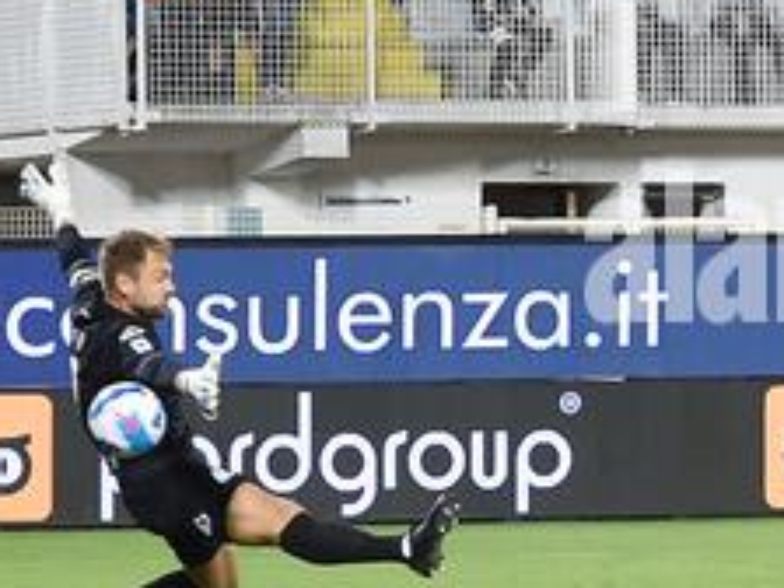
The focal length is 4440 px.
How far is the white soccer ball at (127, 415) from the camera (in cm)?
1707.8
